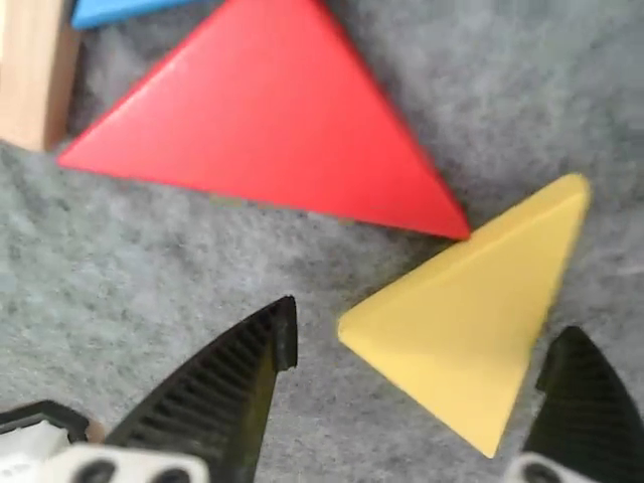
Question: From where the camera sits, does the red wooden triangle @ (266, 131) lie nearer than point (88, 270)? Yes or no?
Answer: Yes

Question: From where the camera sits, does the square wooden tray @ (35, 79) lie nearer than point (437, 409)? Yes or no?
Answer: Yes

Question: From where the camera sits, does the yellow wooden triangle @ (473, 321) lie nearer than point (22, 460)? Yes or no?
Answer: Yes

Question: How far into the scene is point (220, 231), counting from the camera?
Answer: 12.4 centimeters

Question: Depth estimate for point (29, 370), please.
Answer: 16.6 centimeters

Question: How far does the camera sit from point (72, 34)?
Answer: 9.5 centimeters

